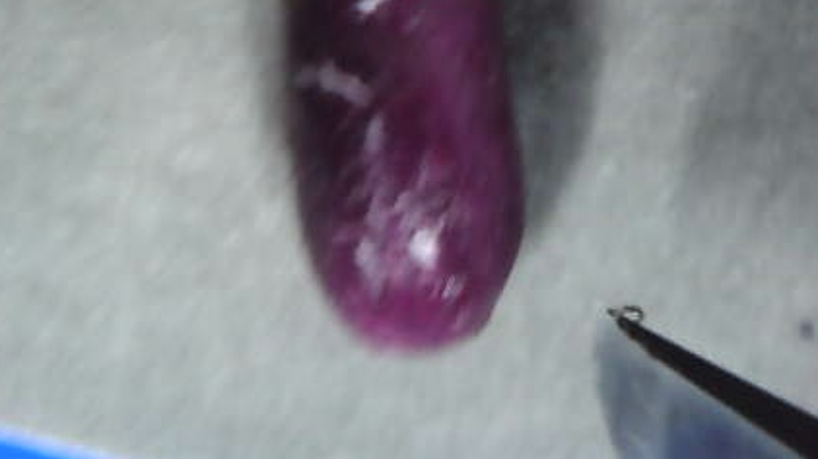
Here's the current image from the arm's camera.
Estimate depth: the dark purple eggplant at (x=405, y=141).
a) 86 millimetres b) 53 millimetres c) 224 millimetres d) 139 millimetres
d)
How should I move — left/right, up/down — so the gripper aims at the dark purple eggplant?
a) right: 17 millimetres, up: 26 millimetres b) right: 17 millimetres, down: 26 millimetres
a)
